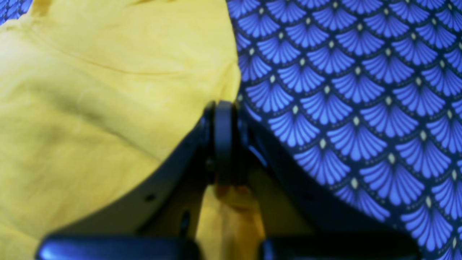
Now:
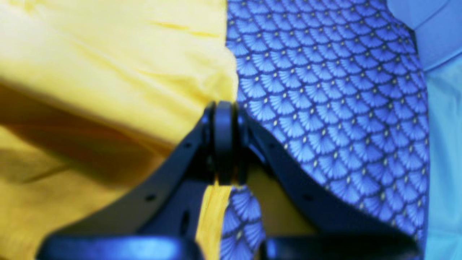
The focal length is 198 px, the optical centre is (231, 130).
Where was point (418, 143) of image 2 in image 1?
out of view
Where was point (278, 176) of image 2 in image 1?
on the gripper
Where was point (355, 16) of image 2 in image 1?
out of view
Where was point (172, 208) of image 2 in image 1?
on the gripper
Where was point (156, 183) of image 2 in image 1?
on the gripper
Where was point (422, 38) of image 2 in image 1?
out of view
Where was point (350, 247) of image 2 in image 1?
on the gripper
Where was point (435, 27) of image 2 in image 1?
out of view
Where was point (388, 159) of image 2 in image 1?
out of view
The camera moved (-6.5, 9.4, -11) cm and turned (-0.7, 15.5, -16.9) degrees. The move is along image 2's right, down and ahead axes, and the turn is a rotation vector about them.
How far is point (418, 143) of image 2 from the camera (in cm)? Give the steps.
In image 1: out of view, so can't triangulate
Estimated depth: about 25.3 cm
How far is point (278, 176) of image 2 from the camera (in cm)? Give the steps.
In image 1: it moves with the camera, so can't triangulate
Estimated depth: about 6.6 cm
